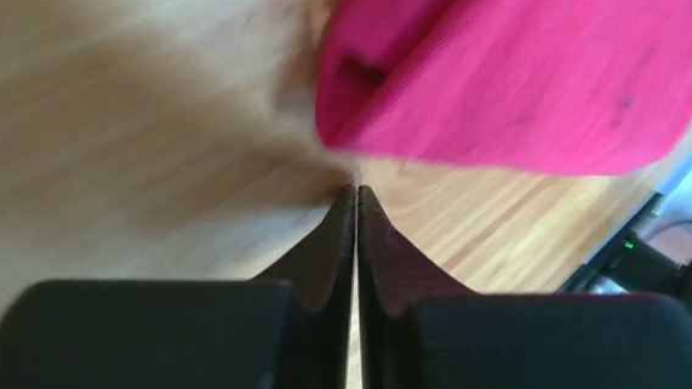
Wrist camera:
Question: Which way is the pink cloth seen at (537, 17) from the fingertips, left or right, and how far?
[A] 1.8 inches to the right
[B] 1.8 inches to the left
Answer: [A] 1.8 inches to the right

Question: What is the depth value of the pink cloth seen at (537, 17)?
[A] 8.8 inches
[B] 32.8 inches
[C] 17.0 inches
[D] 4.6 inches
Answer: [D] 4.6 inches

